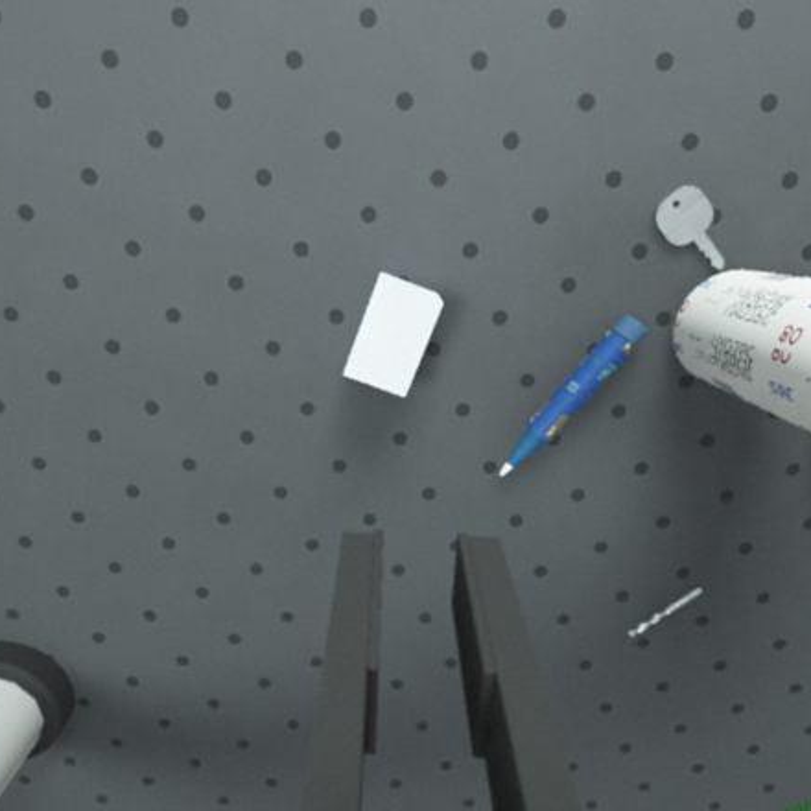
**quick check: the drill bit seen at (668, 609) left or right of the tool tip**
Right

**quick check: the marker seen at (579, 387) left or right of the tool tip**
Right

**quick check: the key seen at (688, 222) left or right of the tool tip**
Right

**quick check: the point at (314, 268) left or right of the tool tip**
Left

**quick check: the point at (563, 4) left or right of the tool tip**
Right

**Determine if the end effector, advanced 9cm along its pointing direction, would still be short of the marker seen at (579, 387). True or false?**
True

